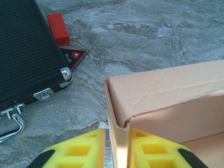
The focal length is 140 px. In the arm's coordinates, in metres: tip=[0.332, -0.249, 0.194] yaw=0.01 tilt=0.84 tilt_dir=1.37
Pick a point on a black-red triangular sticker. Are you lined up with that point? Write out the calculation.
Black-red triangular sticker: at (73, 58)
Going straight down, the gripper lands at: (94, 136)
Gap right in the image ≈ -0.051 m
Gap up in the image ≈ 0.152 m
Image right, in the arm's axes = (cos(yaw), sin(yaw)) = (cos(0.01), sin(0.01)) = (1.000, 0.010)
Image up, in the arm's axes = (-sin(yaw), cos(yaw)) = (-0.010, 1.000)
Move = gap right × image right + gap up × image up = -0.051 × (1.000, 0.010) + 0.152 × (-0.010, 1.000) = (-0.053, 0.151) m
New position = tip + move = (0.332, -0.249) + (-0.053, 0.151) = (0.279, -0.098) m
Distance to move = √((-0.053)² + 0.151²) = 0.160 m
Lined up (within 0.02 m)? 0.160 ≥ 0.02, so no
